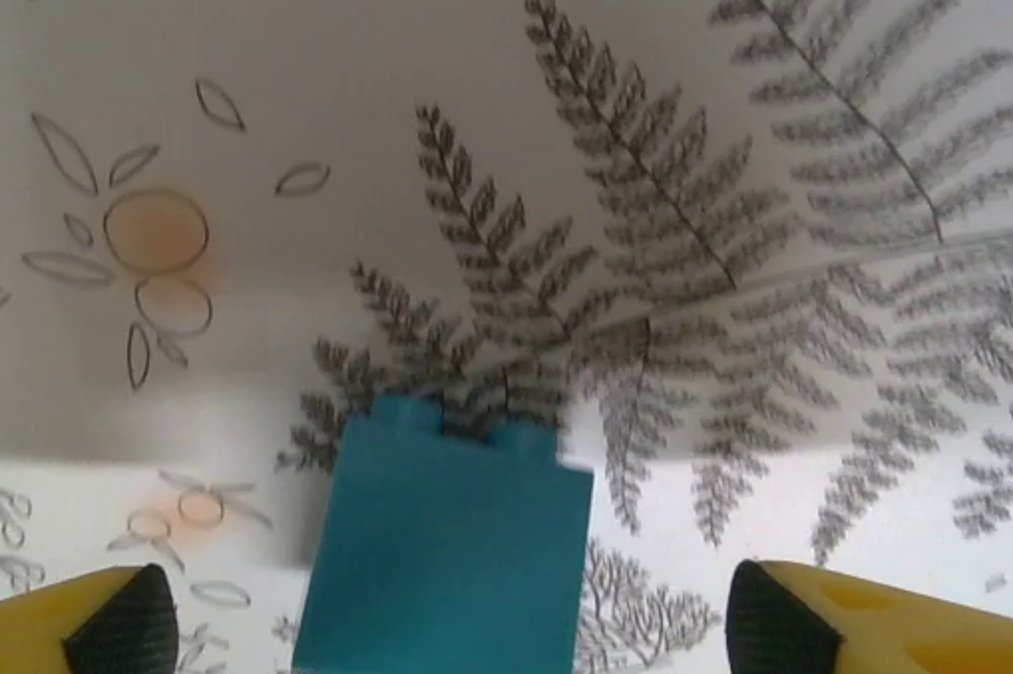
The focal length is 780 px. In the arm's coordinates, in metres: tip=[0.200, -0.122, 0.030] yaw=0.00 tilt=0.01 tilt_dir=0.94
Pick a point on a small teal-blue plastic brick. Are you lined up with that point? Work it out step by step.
Small teal-blue plastic brick: pixel (446, 557)
Where the gripper would land: (449, 600)
Gap right in the picture: about -0.001 m
Gap up in the picture: about 0.007 m
Picture right, in the arm's axes = (cos(yaw), sin(yaw)) = (cos(0.00), sin(0.00)) = (1.000, 0.000)
Picture up, in the arm's axes = (-sin(yaw), cos(yaw)) = (0.000, 1.000)
Move = gap right * picture right + gap up * picture up = -0.001 * (1.000, 0.000) + 0.007 * (0.000, 1.000) = (-0.001, 0.007) m
Goal = tip + move = (0.200, -0.122) + (-0.001, 0.007) = (0.199, -0.115) m
Distance to move = sqrt((-0.001)^2 + 0.007^2) = 0.007 m
Lined up (within 0.02 m)? 0.007 < 0.02, so yes
